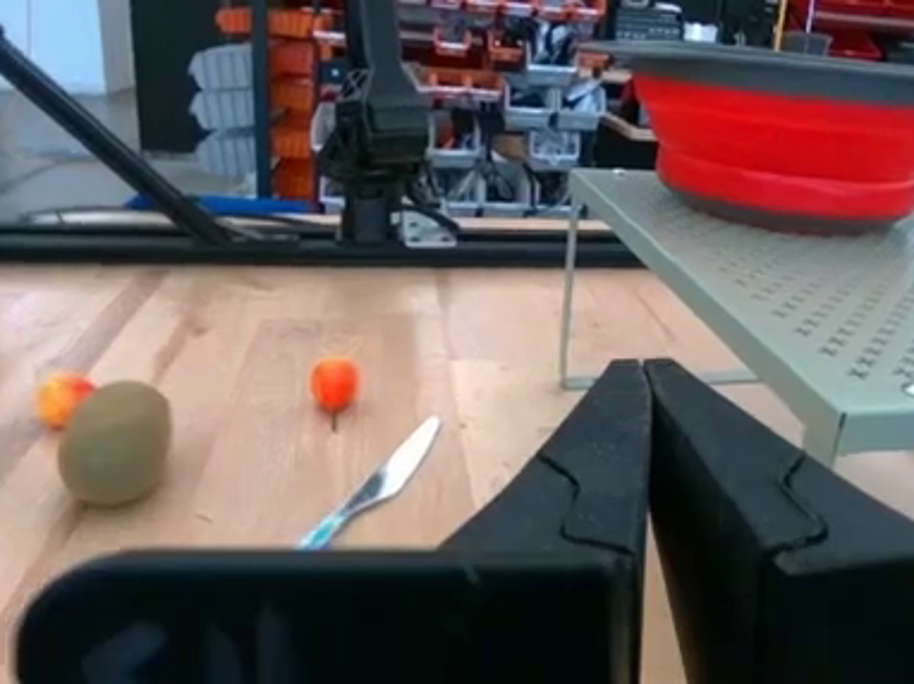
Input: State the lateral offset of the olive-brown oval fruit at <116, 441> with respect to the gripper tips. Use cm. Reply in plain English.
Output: The left/right gap between the gripper fingers and the olive-brown oval fruit at <116, 441> measures 22.5 centimeters left.
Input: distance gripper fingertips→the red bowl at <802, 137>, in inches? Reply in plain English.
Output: The separation between the fingertips and the red bowl at <802, 137> measures 10.5 inches.
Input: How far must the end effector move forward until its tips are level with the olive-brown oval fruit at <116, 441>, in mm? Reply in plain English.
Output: Looking down the gripper's axis, the fingertips are behind the olive-brown oval fruit at <116, 441> by 213 millimeters.
